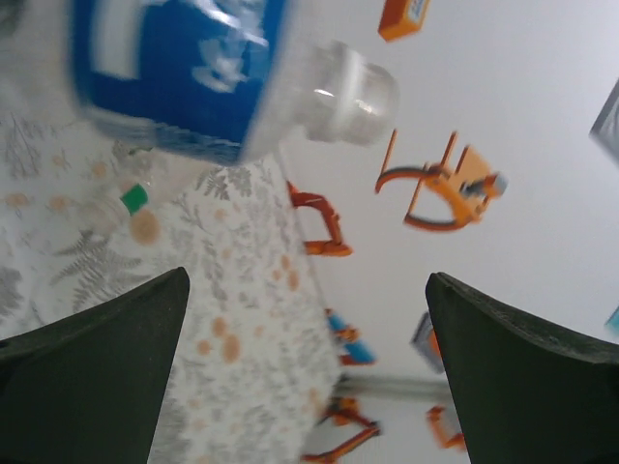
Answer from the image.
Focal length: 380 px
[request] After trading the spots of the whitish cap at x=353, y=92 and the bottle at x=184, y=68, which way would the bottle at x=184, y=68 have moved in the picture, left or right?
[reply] Right.
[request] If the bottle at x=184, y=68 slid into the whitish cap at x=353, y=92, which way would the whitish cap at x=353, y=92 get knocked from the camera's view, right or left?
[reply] Right.
